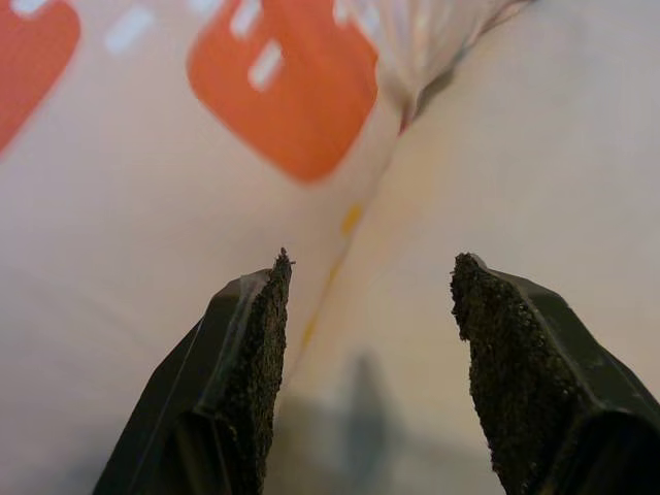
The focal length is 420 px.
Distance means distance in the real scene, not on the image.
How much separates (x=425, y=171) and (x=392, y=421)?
0.480 ft

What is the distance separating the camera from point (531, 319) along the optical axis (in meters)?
0.073

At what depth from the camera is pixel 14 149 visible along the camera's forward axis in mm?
116

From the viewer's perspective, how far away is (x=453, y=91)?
12.20 inches

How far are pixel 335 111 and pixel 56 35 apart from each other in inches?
4.05

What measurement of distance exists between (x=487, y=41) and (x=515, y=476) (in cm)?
36.6

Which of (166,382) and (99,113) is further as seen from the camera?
(99,113)

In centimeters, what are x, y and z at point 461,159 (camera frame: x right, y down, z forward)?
(8.2, -5.4, 26.1)

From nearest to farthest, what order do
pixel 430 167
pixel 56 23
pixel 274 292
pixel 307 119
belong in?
1. pixel 274 292
2. pixel 56 23
3. pixel 307 119
4. pixel 430 167

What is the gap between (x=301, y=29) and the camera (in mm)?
165

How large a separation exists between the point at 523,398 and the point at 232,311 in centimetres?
5.3

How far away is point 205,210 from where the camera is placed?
0.453ft

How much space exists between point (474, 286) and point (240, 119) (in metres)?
0.100

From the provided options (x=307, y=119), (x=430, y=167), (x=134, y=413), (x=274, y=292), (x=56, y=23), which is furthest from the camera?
(x=430, y=167)

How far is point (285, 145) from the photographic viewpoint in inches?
6.36

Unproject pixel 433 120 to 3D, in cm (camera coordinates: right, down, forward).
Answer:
(7.2, -8.6, 28.8)

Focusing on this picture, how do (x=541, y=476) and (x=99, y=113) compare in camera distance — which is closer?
(x=541, y=476)

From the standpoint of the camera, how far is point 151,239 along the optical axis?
0.126 meters

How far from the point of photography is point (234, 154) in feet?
0.480

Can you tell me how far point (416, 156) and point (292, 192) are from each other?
0.123m

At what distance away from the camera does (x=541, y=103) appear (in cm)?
29.3

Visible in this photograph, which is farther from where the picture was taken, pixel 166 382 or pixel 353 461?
pixel 353 461

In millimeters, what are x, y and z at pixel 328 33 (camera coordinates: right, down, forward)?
(-1, -89, 176)
